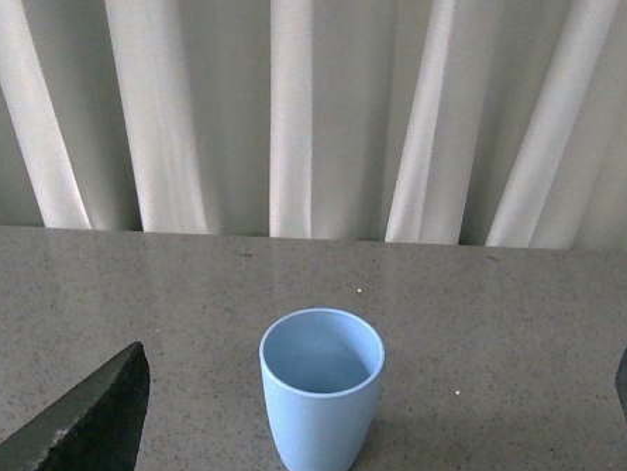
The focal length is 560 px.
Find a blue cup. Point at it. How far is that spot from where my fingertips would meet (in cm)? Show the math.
Where the fingertips would meet: at (374, 363), depth: about 10.2 cm
Blue cup: at (320, 356), depth: about 40.0 cm
Forward = object depth - fingertip depth = 40.0 - 10.2 = 29.8 cm
Right of the fingertips: about -1.2 cm
Down from the fingertips: about 5.7 cm
Total distance = sqrt(forward^2 + right^2 + down^2) = sqrt(29.8^2 + (-1.2)^2 + 5.7^2) = 30.4 cm
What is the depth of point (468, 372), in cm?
48.3
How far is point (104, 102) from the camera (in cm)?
60.6
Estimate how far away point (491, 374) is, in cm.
48.2
